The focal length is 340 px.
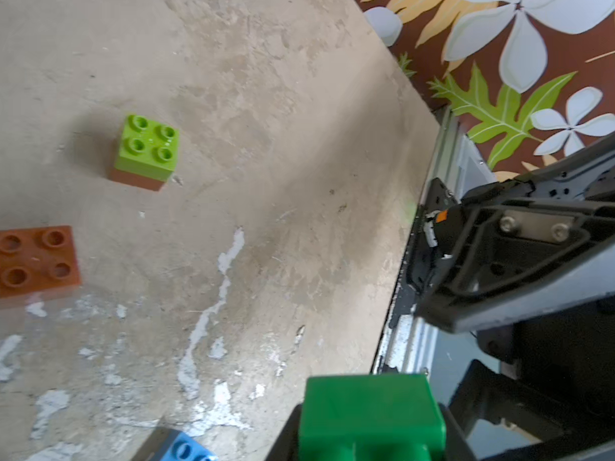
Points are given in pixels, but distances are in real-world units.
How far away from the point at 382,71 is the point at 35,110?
43.7 centimetres

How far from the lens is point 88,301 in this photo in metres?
0.243

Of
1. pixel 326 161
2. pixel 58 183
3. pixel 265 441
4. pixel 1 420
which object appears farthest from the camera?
pixel 326 161

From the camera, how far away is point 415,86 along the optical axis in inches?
25.91

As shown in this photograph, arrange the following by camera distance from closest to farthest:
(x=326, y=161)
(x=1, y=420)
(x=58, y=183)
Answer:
(x=1, y=420)
(x=58, y=183)
(x=326, y=161)

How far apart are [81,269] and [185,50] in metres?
0.199

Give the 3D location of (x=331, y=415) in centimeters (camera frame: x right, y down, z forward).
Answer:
(0.6, 3.9, 7.5)

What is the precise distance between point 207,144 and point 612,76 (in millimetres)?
622

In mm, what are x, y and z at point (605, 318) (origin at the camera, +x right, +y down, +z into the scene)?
(114, 32, 110)

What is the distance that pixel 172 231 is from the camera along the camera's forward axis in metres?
0.282

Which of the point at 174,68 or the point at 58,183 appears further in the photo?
the point at 174,68

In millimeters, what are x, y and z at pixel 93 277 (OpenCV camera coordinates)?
(-133, 29, 247)

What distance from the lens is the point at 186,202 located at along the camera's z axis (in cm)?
29.5

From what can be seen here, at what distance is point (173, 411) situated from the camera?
250mm

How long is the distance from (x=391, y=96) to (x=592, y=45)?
0.328 meters

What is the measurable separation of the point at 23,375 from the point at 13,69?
7.02 inches

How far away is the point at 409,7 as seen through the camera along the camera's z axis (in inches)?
22.35

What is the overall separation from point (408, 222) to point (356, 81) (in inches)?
8.02

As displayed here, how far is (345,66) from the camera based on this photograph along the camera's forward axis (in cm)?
47.4

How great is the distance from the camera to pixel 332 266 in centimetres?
36.3

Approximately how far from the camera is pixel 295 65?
1.357 ft

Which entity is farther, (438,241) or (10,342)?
(438,241)
